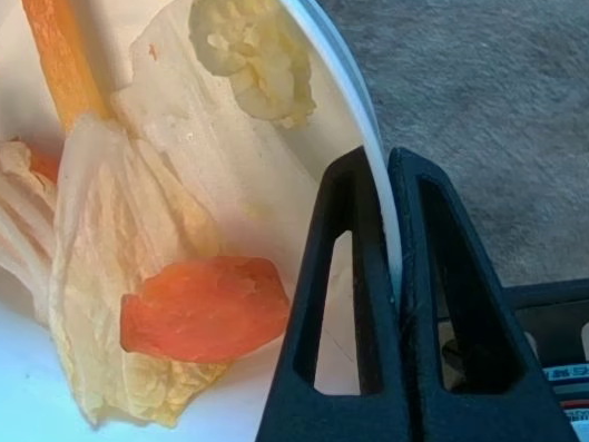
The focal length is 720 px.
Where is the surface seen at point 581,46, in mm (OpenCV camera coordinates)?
(291, -177, 705)

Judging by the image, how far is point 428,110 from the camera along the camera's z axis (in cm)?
76.4

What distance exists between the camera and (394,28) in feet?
2.430

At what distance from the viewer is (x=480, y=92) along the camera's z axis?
2.441 feet

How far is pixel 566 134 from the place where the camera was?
0.738 m

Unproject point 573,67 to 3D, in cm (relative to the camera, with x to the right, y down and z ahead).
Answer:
(28.6, -15.7, 71.3)

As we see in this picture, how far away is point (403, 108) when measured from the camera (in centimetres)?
76.8

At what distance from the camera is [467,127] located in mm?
761

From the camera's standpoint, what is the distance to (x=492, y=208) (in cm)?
78.4

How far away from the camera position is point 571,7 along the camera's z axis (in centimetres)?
69.4
